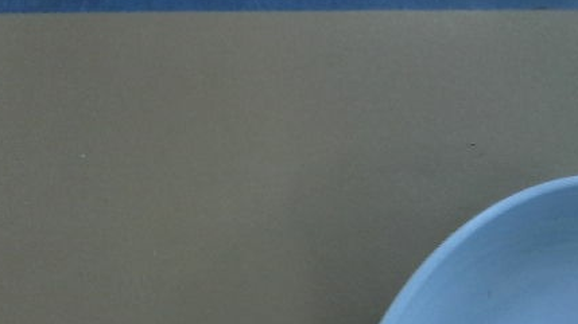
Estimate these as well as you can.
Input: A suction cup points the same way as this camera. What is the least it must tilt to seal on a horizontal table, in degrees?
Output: 17
